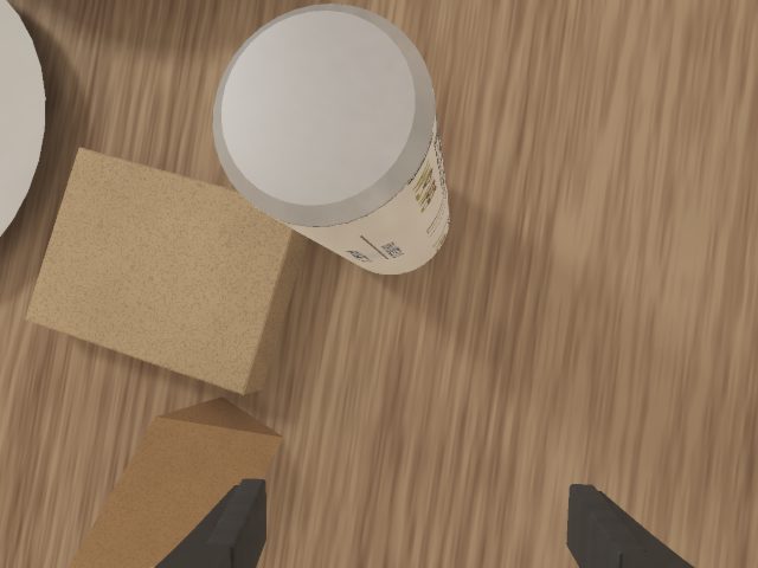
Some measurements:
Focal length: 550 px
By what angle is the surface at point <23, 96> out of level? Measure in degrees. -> 23 deg
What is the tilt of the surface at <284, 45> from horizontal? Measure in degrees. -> 0 deg
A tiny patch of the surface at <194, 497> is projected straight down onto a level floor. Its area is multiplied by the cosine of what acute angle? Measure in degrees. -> 58 deg
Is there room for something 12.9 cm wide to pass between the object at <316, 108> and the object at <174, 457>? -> no
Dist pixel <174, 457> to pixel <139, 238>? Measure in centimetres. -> 9.8 cm
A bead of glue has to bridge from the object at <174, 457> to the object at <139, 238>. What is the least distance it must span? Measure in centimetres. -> 1.0 cm
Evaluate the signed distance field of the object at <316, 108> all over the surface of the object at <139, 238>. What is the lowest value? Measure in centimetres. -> 1.1 cm
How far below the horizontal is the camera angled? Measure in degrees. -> 80 deg
